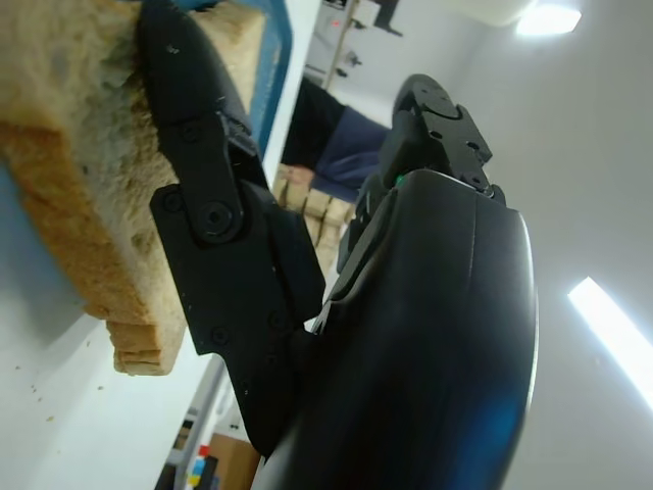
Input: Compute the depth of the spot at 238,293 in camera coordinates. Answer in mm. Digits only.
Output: 78
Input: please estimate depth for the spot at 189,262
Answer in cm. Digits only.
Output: 7.8
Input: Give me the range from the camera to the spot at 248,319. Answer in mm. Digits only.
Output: 78
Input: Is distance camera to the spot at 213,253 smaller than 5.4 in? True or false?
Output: true
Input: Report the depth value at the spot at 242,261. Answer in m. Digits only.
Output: 0.078
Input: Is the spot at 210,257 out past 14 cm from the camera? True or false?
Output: false
